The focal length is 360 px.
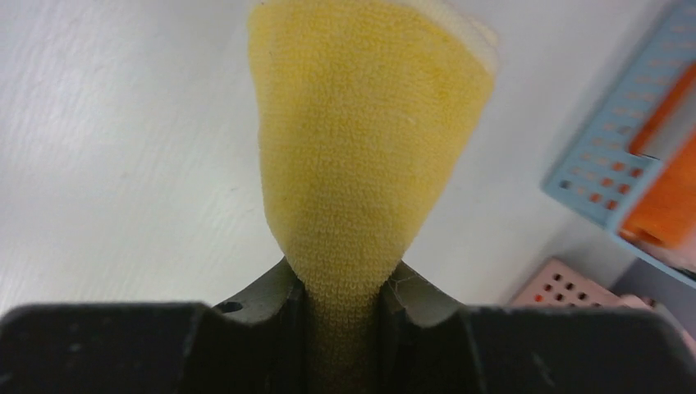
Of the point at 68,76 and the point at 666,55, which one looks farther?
the point at 666,55

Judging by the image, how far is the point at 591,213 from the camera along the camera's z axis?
0.967ft

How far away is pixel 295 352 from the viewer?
0.08 meters

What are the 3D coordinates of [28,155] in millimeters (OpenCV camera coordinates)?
(-192, -26, 212)

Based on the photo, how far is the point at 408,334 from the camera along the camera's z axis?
2.19 inches

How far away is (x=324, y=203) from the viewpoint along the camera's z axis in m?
0.10

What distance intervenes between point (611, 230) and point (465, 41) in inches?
9.97

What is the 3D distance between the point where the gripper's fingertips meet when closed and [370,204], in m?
0.06

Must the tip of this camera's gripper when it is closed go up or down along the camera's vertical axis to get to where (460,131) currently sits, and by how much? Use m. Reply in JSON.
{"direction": "up", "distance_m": 0.038}

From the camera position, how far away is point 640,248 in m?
0.29

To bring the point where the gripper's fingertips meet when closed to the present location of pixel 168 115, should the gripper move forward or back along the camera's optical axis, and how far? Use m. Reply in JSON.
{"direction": "forward", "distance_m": 0.075}

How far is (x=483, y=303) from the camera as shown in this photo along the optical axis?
389mm

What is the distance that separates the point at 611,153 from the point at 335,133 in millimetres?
300

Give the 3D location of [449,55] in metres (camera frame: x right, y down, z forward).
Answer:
(0.030, -0.041, 0.102)

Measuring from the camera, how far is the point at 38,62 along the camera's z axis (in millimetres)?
196

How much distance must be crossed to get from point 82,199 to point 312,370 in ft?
0.70

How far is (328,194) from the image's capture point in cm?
9.4

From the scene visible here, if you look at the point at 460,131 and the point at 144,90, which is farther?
the point at 144,90

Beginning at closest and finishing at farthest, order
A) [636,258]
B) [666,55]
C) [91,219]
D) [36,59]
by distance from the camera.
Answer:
[36,59]
[91,219]
[666,55]
[636,258]

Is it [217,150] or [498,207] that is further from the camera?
[498,207]

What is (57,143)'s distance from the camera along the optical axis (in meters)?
0.21

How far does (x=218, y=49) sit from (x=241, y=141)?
0.06 m

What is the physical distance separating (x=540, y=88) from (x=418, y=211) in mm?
257

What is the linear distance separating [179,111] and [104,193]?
0.246ft

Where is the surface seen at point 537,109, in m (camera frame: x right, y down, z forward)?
(0.165, -0.077, 0.304)

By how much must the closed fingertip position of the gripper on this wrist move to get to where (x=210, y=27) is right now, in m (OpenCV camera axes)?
(-0.080, -0.120, 0.063)

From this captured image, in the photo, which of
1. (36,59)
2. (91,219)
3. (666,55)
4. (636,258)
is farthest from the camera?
(636,258)
